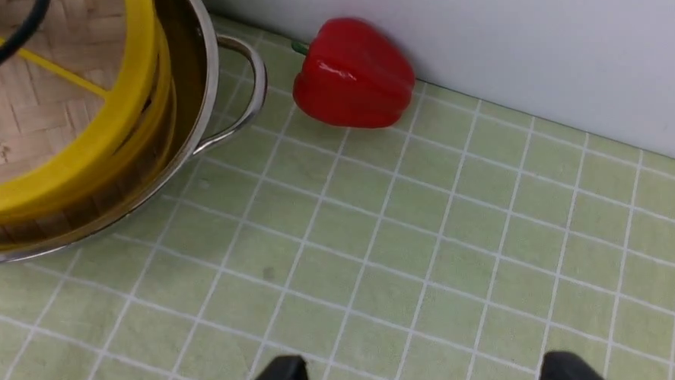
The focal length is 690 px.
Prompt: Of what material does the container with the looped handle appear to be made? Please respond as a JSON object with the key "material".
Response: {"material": "metal"}

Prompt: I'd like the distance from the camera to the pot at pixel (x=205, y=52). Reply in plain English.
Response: It's roughly 50.5 centimeters from the lens.

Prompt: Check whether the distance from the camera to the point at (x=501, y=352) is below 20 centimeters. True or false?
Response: false

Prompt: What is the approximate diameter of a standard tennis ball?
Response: About 6.7 centimetres

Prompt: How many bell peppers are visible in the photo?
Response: There is one bell pepper visible.

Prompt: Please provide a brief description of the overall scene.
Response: A pale green surface marked with a grid of white lines meets a plain white wall. A red bell pepper rests near the wall, and to its left is a shiny metal container holding a woven item with a yellow rim. Dark tips, probably those of a gripper, are visible at the bottom edge.

